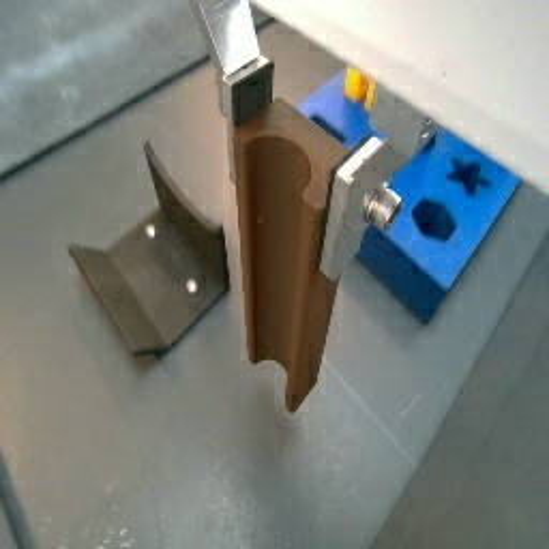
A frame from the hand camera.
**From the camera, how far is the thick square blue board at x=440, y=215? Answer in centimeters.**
Close to 34.2 cm.

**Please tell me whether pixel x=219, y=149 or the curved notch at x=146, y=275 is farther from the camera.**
pixel x=219, y=149

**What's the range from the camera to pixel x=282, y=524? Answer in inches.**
Maybe 10.1 in.

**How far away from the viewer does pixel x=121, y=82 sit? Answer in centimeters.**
Estimated at 47.7 cm.

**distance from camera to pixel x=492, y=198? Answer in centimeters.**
Approximately 34.0 cm.

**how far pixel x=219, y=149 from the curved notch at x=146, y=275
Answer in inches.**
I get 6.8 in.

